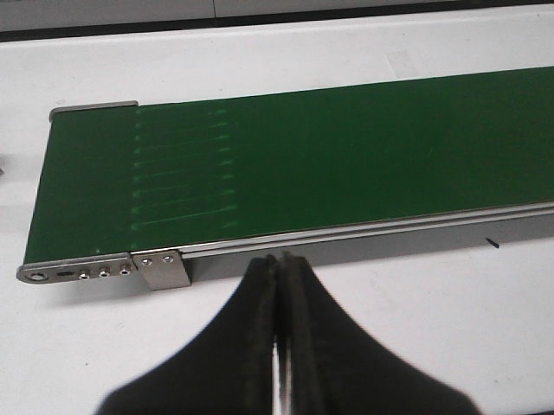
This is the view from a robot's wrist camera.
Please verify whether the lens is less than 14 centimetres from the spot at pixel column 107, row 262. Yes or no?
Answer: no
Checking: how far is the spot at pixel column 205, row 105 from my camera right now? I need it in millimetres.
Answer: 394 millimetres
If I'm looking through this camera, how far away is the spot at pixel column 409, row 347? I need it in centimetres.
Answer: 34.5 centimetres
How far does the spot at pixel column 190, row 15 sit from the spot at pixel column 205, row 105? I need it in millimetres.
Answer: 223 millimetres
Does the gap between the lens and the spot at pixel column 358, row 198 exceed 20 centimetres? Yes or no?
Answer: yes
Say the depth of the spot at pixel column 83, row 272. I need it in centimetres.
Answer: 31.0 centimetres
